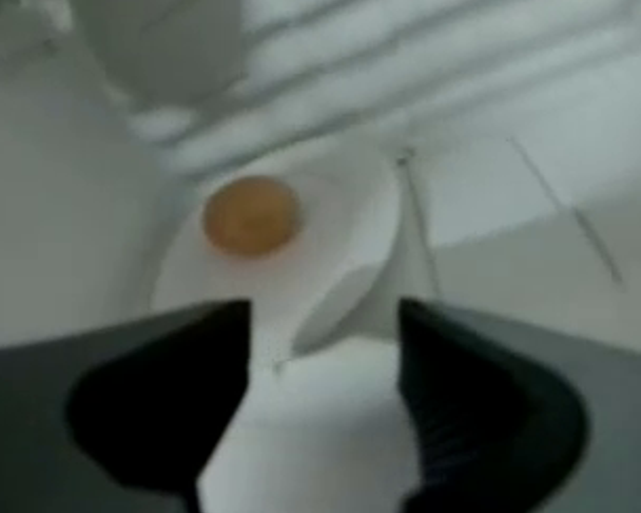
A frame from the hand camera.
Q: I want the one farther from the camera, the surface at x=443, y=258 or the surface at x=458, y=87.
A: The surface at x=458, y=87 lies farther out.
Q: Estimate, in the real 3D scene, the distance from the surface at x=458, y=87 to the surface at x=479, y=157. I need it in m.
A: Just about 0.058 m.
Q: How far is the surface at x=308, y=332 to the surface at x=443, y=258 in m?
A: Close to 0.065 m.
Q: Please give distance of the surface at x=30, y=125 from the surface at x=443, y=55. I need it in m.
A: About 0.249 m, straight-line.
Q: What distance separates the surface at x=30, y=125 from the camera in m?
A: Maybe 0.131 m.
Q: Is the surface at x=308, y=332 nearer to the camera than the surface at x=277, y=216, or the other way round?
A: The surface at x=308, y=332 is in front.
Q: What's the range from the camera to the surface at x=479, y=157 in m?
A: Around 0.149 m.
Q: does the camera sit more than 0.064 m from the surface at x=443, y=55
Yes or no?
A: yes
